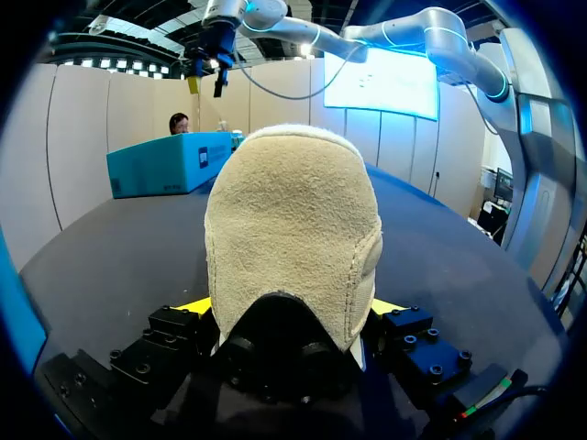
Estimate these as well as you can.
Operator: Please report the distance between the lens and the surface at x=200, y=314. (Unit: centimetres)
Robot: Close to 7.7 centimetres.
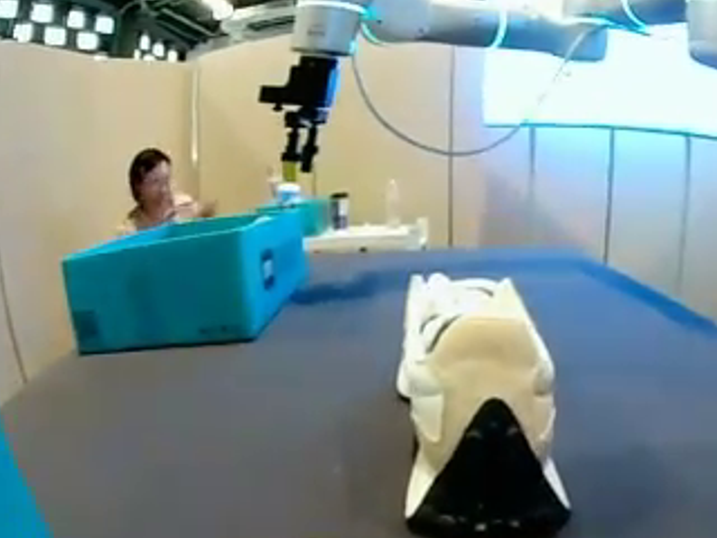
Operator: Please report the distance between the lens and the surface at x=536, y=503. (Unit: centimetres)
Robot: Close to 21.0 centimetres.
